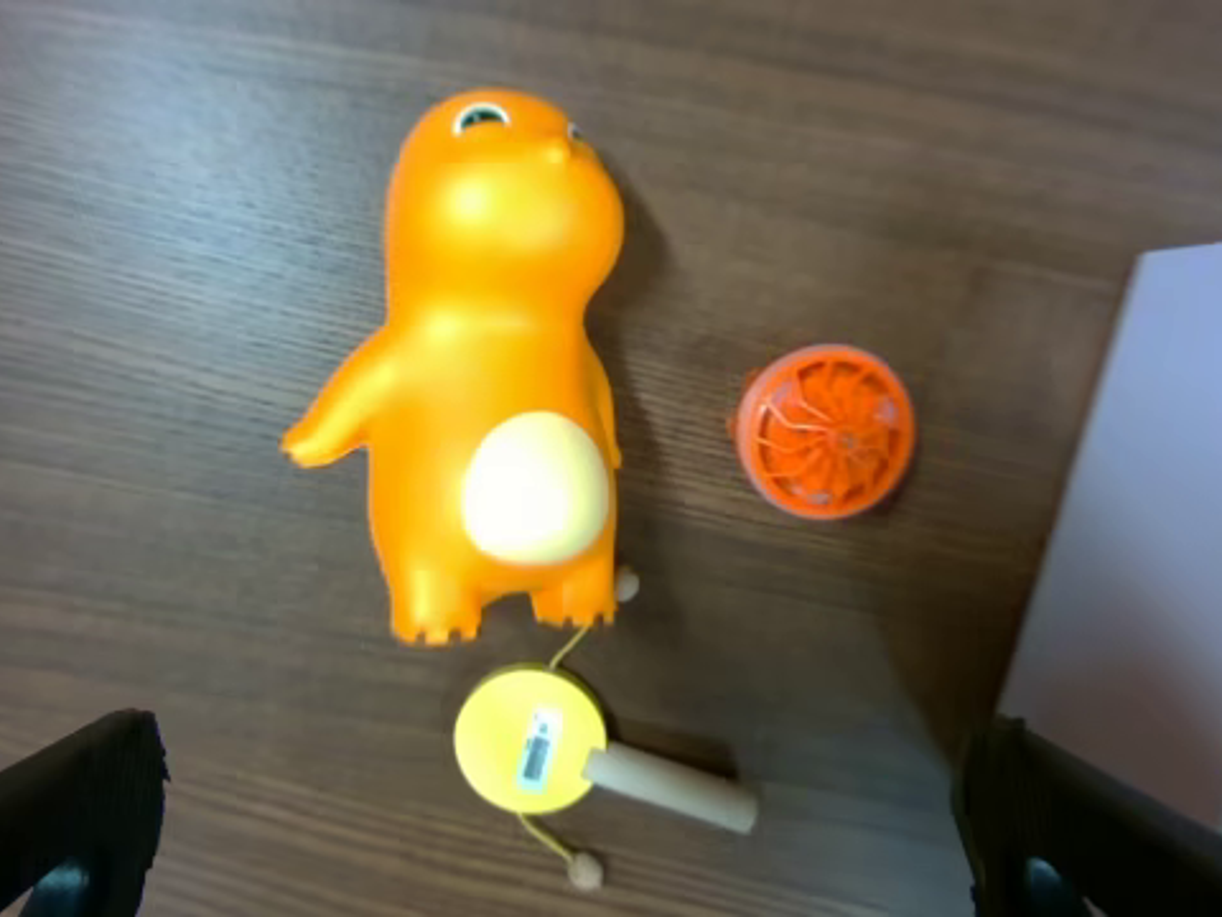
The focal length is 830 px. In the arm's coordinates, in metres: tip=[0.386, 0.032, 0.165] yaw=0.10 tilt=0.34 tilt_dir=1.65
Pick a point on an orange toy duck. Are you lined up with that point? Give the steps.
Orange toy duck: at (469, 393)
Spot straight below the gripper: (556, 544)
Gap right in the image ≈ -0.021 m
Gap up in the image ≈ 0.036 m
Image right, in the arm's axes = (cos(yaw), sin(yaw)) = (cos(0.10), sin(0.10)) = (0.995, 0.100)
Image up, in the arm's axes = (-sin(yaw), cos(yaw)) = (-0.100, 0.995)
Move = gap right · image right + gap up · image up = -0.021 · (0.995, 0.100) + 0.036 · (-0.100, 0.995) = (-0.024, 0.034) m
Goal = tip + move = (0.386, 0.032) + (-0.024, 0.034) = (0.362, 0.066) m
Distance to move = √((-0.024)² + 0.034²) = 0.042 m
Lined up (within 0.02 m)? 0.042 ≥ 0.02, so no
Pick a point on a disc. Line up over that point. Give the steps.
Disc: at (530, 729)
Spot straight below the gripper: (556, 544)
Gap right in the image ≈ -0.008 m
Gap up in the image ≈ -0.076 m
Image right, in the arm's axes = (cos(yaw), sin(yaw)) = (cos(0.10), sin(0.10)) = (0.995, 0.100)
Image up, in the arm's axes = (-sin(yaw), cos(yaw)) = (-0.100, 0.995)
Move = gap right · image right + gap up · image up = -0.008 · (0.995, 0.100) + (-0.076) · (-0.100, 0.995) = (0.000, -0.076) m
Goal = tip + move = (0.386, 0.032) + (0.000, -0.076) = (0.386, -0.044) m
Distance to move = √(0.000² + (-0.076)²) = 0.076 m
Lined up before the move (within 0.02 m)? 0.076 ≥ 0.02, so no
